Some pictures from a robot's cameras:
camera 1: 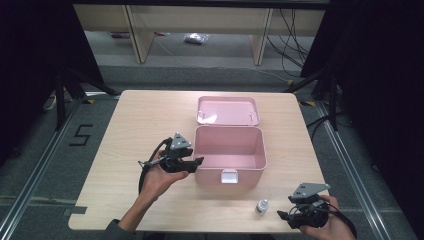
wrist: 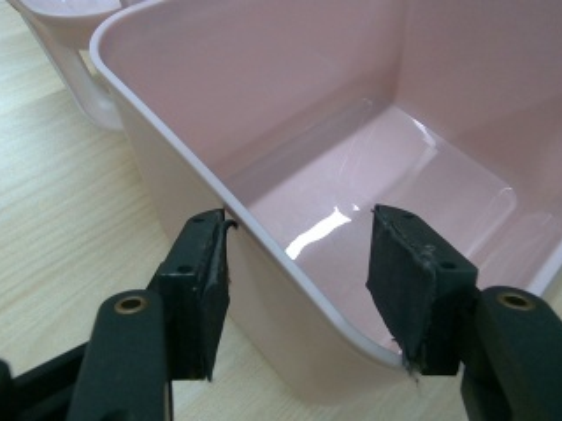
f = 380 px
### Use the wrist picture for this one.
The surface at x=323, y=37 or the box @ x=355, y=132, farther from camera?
The box @ x=355, y=132

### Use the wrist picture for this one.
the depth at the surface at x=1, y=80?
Roughly 29.8 cm

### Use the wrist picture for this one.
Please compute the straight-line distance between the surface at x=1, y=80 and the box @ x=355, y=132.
Roughly 28.6 cm

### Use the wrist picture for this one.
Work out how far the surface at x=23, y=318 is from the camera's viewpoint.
Roughly 19.9 cm

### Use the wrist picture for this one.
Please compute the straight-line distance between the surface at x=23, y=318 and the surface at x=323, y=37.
Roughly 23.6 cm

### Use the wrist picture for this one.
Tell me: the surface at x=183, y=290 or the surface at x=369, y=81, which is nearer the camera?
The surface at x=183, y=290

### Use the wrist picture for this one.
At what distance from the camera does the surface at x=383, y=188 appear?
Roughly 26.4 cm

